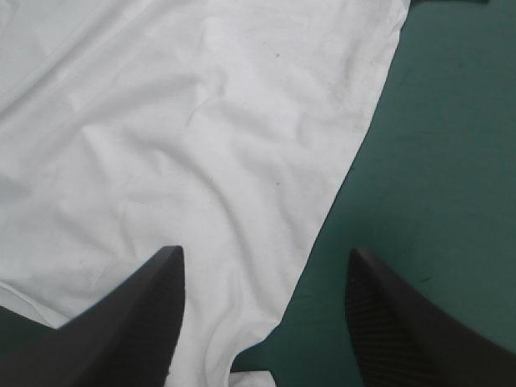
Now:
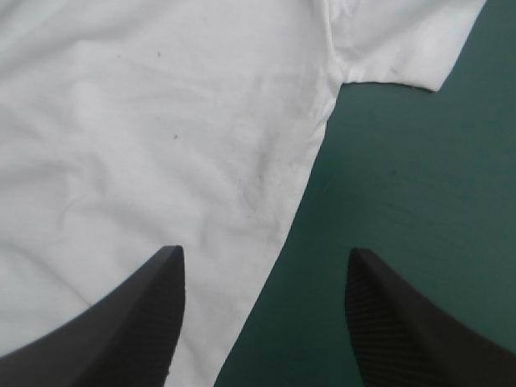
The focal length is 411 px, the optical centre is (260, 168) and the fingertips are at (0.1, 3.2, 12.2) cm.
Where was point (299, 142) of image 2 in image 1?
[378, 44]
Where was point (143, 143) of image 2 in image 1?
[253, 61]
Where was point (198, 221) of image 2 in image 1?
[296, 118]
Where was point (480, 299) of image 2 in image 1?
out of view
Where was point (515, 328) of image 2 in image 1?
out of view
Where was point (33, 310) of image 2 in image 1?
[165, 193]
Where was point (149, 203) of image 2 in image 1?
[257, 106]
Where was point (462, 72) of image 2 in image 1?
out of view
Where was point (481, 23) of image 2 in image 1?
out of view
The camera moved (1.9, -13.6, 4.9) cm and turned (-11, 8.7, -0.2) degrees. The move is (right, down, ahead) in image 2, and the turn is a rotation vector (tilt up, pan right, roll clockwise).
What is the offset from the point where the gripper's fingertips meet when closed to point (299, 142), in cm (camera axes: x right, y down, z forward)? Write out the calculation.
In image 1: (378, 44)
Lens distortion: small
With the camera's turn undone = (378, 44) rotated by (11, -8.7, 0.2) degrees = (320, -42)
Parallax in y = -42 − 142 = -184 px
Pixels from centre = -42 − 168 = -210 px
Depth = (focal length × move down − pixels from centre × move ahead) ÷ parallax = (411 × (-13.6) − (-210) × 4.9) ÷ (-184) = (-5589.6 − (-1029)) ÷ (-184) = -4560.6 ÷ (-184) = 24.8 cm
Right of the camera = (x − centre x) × depth ÷ focal length = (299 − 260) × 24.8 ÷ 411 = 2.4 cm
Down from the camera = (y − centre y) × depth ÷ focal length = (142 − 168) × 24.8 ÷ 411 = -1.6 cm
Offset = (right, down, depth) − fingertips = (2.4, -1.6, 24.8) − (0.1, 3.2, 12.2) = (2.3, -4.8, 12.6) cm
If I closed now, would that point be between the fingertips? no
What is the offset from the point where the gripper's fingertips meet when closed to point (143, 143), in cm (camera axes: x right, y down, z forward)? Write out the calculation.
In image 1: (253, 61)
Lens distortion: small
With the camera's turn undone = (253, 61) rotated by (11, -8.7, 0.2) degrees = (187, -32)
Parallax in y = -32 − 143 = -175 px
Pixels from centre = -32 − 168 = -200 px
Depth = (focal length × move down − pixels from centre × move ahead) ÷ parallax = (411 × (-13.6) − (-200) × 4.9) ÷ (-175) = (-5589.6 − (-980)) ÷ (-175) = -4609.6 ÷ (-175) = 26.3 cm
Right of the camera = (x − centre x) × depth ÷ focal length = (143 − 260) × 26.3 ÷ 411 = -7.5 cm
Down from the camera = (y − centre y) × depth ÷ focal length = (143 − 168) × 26.3 ÷ 411 = -1.6 cm
Offset = (right, down, depth) − fingertips = (-7.5, -1.6, 26.3) − (0.1, 3.2, 12.2) = (-7.6, -4.8, 14.1) cm
If I closed now, would that point be between the fingertips? no
